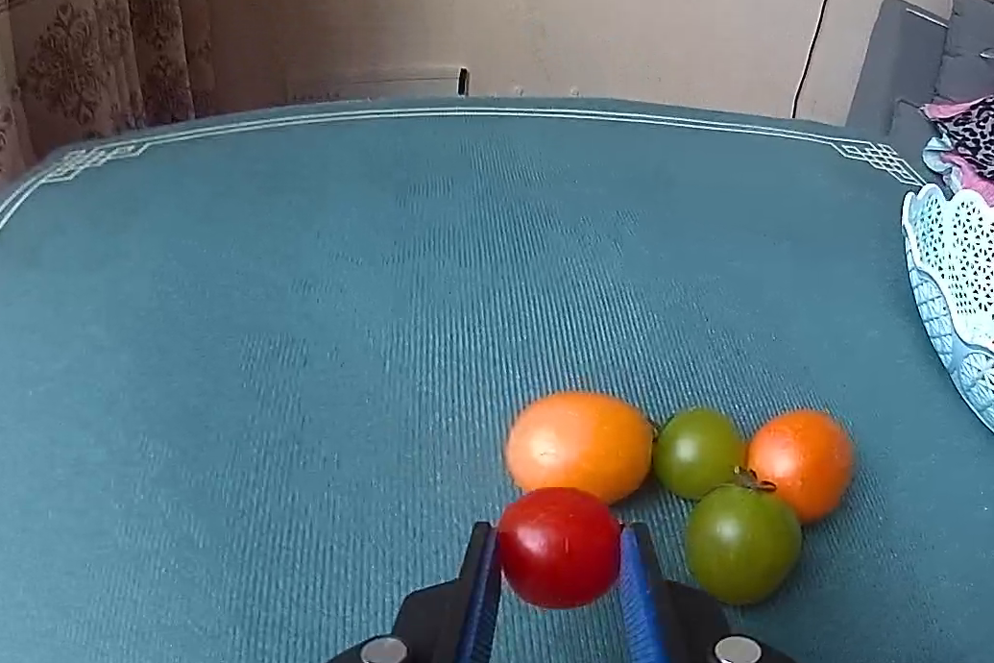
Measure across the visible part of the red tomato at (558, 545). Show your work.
Real size ≈ 2.7 cm
Edges: (558, 487), (558, 607)
Size in pixels = 607 - 487 = 120 px
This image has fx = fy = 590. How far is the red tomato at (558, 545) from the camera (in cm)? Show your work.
Depth = focal length × real size / size in pixels = 590 × 2.7 / 120 = 13.3 cm
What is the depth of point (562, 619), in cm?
16.0
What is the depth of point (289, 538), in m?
0.16
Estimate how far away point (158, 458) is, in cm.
16.9
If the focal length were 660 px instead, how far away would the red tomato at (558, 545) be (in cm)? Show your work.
Depth = focal length × real size / size in pixels = 660 × 2.7 / 120 = 14.9 cm
